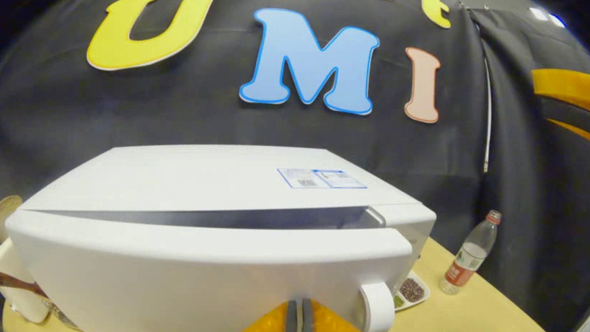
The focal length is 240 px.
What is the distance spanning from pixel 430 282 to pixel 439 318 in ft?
0.40

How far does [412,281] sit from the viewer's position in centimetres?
40.6

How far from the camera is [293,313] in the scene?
0.11 metres

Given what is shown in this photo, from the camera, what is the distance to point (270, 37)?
1.558 feet

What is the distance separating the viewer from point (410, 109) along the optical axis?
0.65 meters

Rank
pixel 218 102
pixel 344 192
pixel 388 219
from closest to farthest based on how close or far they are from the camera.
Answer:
pixel 388 219, pixel 344 192, pixel 218 102

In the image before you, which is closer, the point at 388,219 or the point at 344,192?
the point at 388,219

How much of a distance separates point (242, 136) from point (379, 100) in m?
0.40

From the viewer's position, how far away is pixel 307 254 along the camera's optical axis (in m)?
0.12

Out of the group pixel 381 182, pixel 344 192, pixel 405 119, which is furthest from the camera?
pixel 405 119

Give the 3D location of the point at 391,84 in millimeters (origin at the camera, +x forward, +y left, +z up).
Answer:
(611, -281, 289)

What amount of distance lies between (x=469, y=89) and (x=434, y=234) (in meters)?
0.70

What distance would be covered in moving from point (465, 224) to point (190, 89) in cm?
114.3

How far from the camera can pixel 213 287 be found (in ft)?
0.36

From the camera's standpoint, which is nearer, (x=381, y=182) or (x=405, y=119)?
(x=381, y=182)

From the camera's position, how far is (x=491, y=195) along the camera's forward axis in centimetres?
67.5

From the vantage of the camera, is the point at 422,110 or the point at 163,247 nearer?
the point at 163,247

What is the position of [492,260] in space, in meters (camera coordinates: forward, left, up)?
(0.583, -0.788, -0.380)

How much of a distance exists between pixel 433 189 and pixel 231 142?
0.68 metres

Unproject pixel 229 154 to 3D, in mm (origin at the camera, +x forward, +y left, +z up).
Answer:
(332, 97, 21)

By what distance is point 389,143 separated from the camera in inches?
25.64

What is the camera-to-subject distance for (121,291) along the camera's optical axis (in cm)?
9.6

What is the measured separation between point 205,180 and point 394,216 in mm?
184
